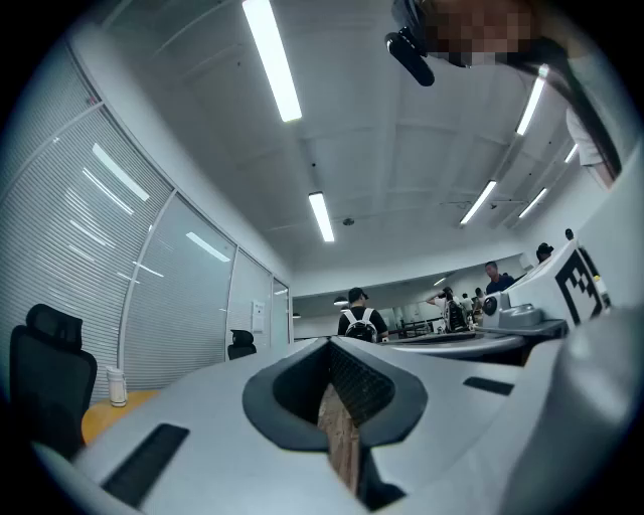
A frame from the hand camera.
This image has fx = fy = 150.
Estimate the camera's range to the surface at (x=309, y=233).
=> 12.6 ft
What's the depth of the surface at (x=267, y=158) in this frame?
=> 6.8 ft
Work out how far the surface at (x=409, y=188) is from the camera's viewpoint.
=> 9.3 ft
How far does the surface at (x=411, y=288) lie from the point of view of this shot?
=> 17.9 ft
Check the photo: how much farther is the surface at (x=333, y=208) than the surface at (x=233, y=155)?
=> 4.4 ft
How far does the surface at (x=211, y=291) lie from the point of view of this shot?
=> 4.6 ft
